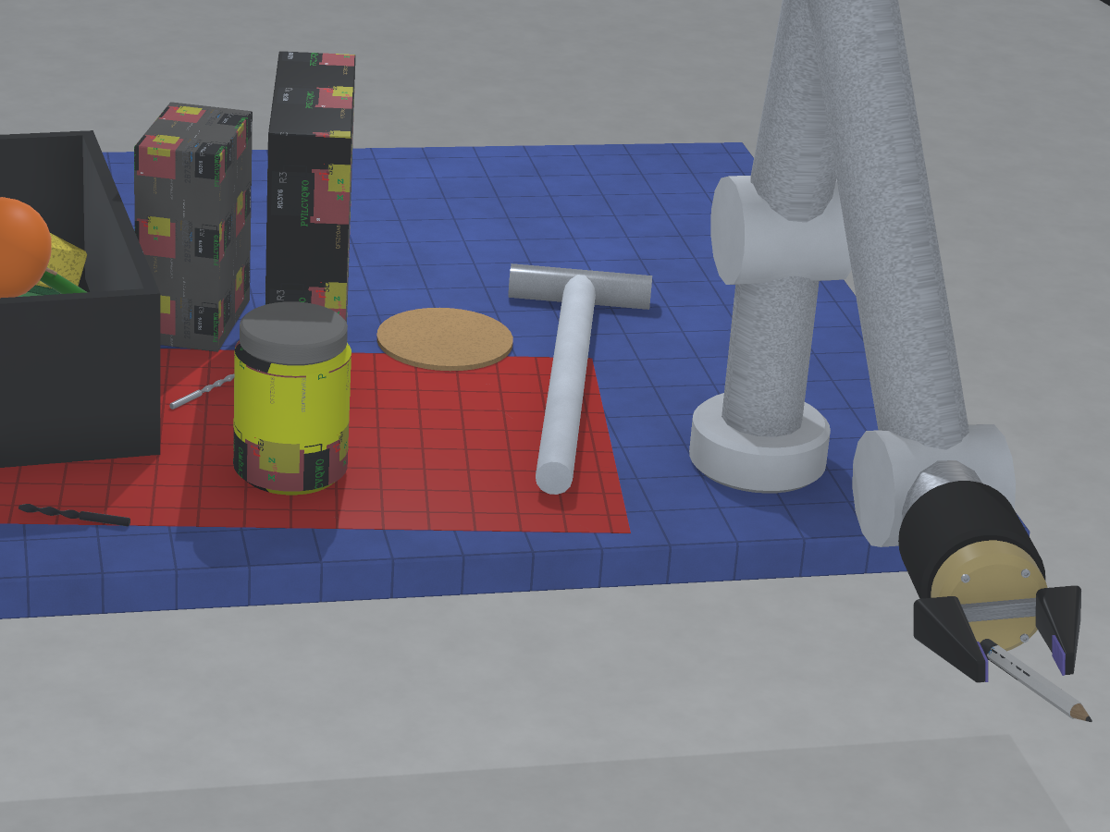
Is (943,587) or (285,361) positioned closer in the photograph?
(943,587)

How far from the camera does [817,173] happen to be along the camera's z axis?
5.572 feet

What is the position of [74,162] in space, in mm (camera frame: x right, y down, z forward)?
(-362, -191, 1983)

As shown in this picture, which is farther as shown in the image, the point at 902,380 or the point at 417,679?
the point at 417,679

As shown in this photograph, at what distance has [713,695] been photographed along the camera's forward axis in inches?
121.56

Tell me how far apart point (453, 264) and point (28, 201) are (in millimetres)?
340

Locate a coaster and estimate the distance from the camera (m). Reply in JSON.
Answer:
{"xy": [444, 338], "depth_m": 1.971}

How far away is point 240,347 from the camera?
5.669ft

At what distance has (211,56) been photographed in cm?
494.4

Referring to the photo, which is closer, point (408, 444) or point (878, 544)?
point (878, 544)

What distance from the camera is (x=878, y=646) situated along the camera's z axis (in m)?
3.210

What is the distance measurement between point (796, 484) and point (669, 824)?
3.707 feet

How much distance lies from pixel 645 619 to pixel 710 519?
1483 millimetres

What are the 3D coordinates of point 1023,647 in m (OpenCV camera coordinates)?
(0.574, 0.284, 3.230)

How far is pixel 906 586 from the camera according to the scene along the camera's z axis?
3345 millimetres

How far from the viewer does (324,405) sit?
172.1 centimetres

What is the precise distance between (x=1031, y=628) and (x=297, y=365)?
1.674 ft

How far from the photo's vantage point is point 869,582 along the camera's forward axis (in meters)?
3.347
